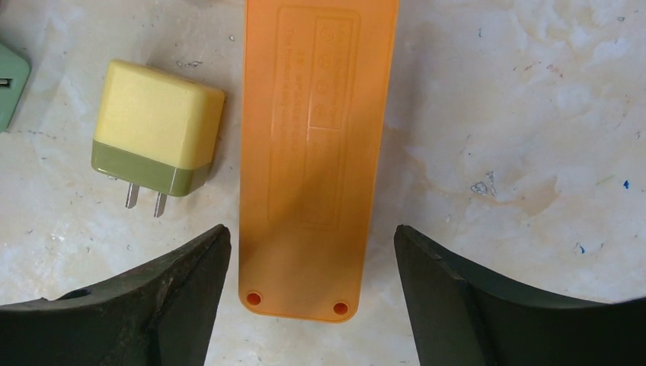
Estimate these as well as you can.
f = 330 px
Input: Trading the positions of the yellow plug at (160, 110) and the orange plastic power strip, which of them, the yellow plug at (160, 110) or the orange plastic power strip, moves to the right?
Output: the yellow plug
Input: Suppose a toss meant for the green plug at (14, 66) hit the yellow plug at (160, 110) instead. Did it go wide to the right or left of the target, as seen by the camera?
Output: right
Input: Seen from behind a backlit sign showing this photo, does the orange plastic power strip appear to the right or left of the green plug at (14, 66)?
Output: left
